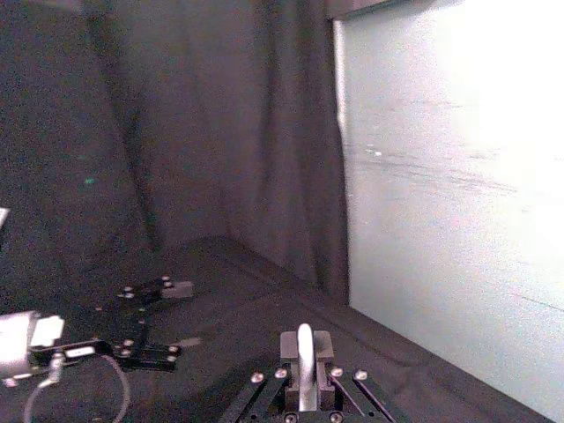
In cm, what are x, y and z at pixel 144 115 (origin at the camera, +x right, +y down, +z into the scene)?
(-29.2, -20.4, 73.5)

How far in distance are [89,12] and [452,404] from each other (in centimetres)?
82.6

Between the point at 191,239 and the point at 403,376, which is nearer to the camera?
the point at 403,376

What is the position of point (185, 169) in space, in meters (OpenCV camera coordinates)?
(-0.223, -0.098, 0.806)

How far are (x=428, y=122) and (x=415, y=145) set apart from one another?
0.055 m

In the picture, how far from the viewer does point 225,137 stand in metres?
0.813

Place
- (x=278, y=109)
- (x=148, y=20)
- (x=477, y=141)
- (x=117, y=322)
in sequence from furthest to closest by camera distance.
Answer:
(x=278, y=109) > (x=148, y=20) > (x=477, y=141) > (x=117, y=322)

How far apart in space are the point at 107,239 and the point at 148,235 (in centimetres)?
8.9

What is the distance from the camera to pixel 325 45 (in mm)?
782

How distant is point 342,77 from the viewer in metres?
0.815

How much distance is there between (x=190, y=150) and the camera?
0.797 meters

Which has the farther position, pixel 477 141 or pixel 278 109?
pixel 278 109

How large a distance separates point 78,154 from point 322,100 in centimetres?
53.5

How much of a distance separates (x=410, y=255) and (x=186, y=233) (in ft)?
1.753

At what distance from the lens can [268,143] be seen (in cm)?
84.2

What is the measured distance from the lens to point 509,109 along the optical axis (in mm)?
561

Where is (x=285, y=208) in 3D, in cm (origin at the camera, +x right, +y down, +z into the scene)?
(1.1, -0.9, 90.2)

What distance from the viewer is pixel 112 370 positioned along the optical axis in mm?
452

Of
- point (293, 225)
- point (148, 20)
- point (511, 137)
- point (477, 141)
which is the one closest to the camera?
point (511, 137)

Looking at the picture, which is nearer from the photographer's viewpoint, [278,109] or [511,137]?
[511,137]

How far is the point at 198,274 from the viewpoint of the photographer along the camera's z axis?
69.0 cm

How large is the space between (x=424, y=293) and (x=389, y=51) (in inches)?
20.99

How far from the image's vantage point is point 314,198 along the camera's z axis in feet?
2.917
